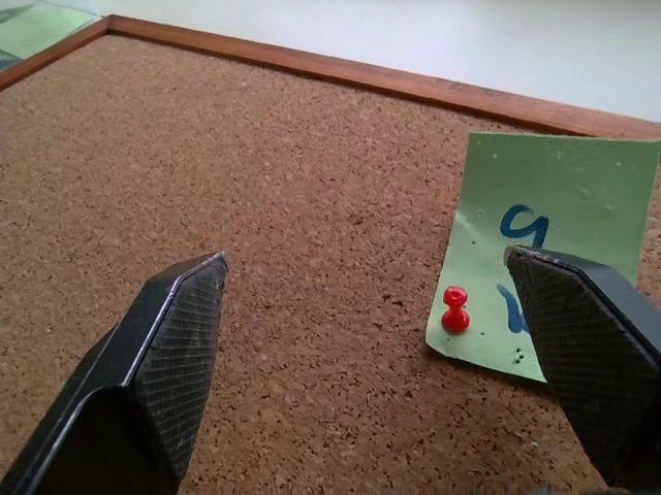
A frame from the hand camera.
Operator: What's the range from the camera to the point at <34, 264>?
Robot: about 149 mm
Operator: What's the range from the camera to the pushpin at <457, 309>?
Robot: about 112 mm
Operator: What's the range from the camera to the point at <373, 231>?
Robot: about 140 mm
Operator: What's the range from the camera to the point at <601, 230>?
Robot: about 119 mm
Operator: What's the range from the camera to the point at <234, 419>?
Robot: about 105 mm
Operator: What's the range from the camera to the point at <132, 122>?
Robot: about 202 mm
